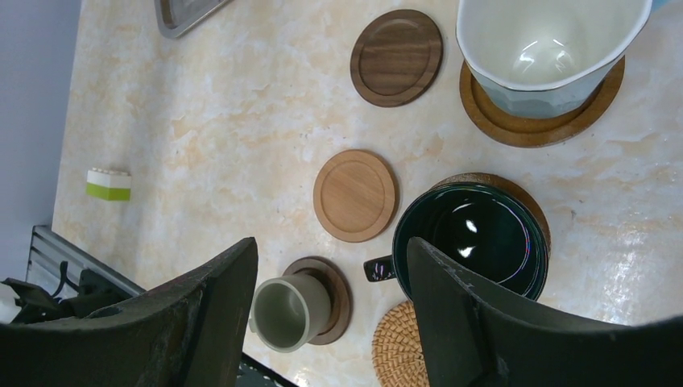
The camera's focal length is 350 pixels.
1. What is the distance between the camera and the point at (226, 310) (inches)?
4.2 in
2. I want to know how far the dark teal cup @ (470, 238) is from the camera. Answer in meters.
0.285 m
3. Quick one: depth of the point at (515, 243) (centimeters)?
26.7 cm
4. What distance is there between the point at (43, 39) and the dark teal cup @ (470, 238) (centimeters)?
79.5 cm
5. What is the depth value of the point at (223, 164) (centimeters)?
43.4 cm
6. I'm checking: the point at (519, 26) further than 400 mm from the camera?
nope
